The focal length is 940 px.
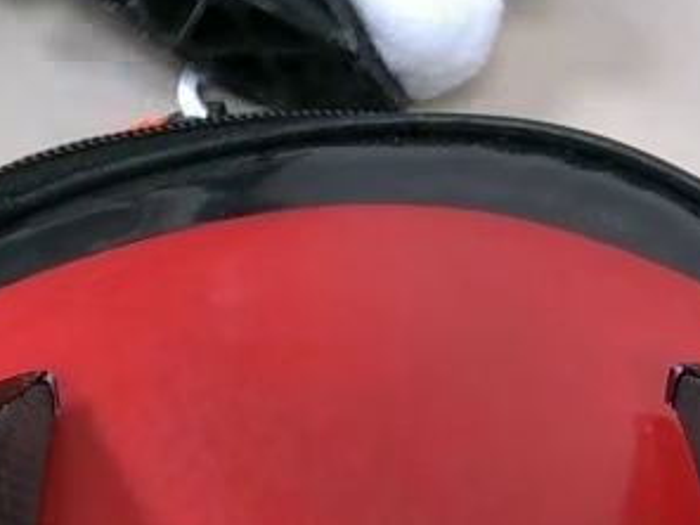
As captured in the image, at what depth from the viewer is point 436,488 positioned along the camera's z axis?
0.329 ft

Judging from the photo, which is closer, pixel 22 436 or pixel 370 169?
pixel 22 436

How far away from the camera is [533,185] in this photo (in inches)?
5.60

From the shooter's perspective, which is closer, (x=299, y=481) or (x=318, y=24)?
(x=299, y=481)

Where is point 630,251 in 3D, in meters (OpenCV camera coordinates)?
(0.040, -0.001, 0.139)

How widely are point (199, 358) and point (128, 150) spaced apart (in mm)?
35

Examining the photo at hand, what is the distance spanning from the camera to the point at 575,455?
4.14 inches

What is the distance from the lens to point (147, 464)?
97 millimetres

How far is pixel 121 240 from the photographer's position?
11.7 centimetres

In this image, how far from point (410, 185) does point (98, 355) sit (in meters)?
0.05

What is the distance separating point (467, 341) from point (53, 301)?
0.05m

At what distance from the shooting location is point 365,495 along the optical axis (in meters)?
0.10

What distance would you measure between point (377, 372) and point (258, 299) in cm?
1.7

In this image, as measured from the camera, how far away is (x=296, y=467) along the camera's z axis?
99mm

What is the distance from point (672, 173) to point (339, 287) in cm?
6.2

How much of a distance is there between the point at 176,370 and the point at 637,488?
0.172 feet

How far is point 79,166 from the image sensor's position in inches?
4.83

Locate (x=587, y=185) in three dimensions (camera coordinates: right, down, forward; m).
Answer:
(0.035, -0.011, 0.145)

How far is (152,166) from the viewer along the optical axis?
12.6 cm

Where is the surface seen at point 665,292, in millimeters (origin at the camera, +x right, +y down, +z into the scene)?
(41, 4, 127)

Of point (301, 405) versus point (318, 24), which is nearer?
point (301, 405)
